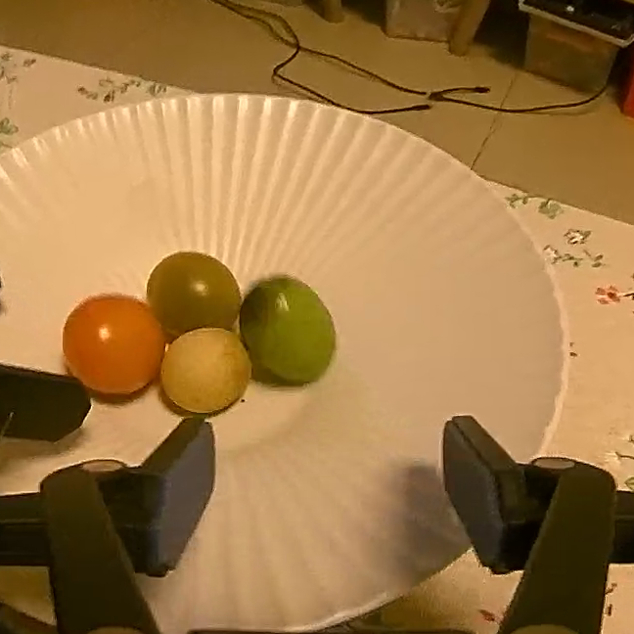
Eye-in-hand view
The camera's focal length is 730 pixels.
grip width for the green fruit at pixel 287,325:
2.2 cm
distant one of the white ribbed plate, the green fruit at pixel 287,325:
The green fruit
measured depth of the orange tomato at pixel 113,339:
16.5 cm
